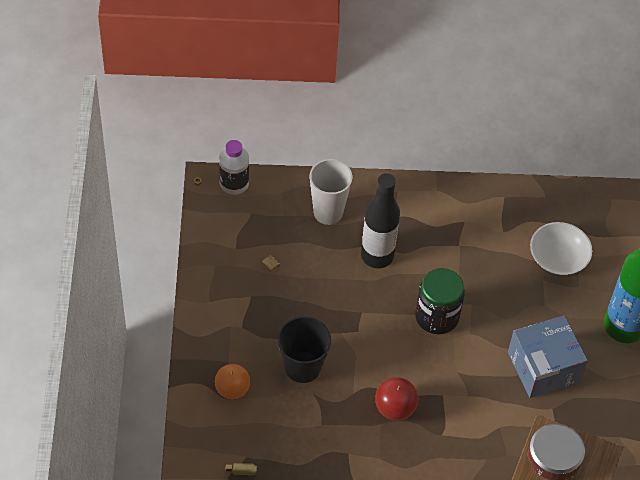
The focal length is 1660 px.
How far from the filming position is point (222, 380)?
9.144 ft

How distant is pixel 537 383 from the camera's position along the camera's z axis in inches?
110.54

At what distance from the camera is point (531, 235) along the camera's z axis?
9.941ft

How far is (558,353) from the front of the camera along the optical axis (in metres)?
2.809

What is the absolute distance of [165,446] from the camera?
9.094 feet

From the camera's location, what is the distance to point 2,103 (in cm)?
399.0

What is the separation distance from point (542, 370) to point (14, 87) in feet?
5.764

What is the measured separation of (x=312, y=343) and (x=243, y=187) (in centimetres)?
35.8

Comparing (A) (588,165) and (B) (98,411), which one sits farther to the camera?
(A) (588,165)

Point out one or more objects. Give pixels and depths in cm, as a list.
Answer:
- cup (303, 348): 287.0 cm
- bottle (381, 225): 286.3 cm

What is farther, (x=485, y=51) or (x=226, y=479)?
(x=485, y=51)

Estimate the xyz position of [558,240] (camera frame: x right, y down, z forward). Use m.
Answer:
(0.433, 0.001, 3.020)

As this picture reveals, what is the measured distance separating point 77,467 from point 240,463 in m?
0.302

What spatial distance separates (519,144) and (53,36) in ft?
3.856

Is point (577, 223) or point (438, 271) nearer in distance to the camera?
point (438, 271)

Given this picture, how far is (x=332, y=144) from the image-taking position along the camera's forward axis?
396.0 centimetres

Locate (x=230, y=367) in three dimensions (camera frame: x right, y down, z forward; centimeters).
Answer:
(-15.1, 21.4, 279.8)

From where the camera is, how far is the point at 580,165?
395.4 cm
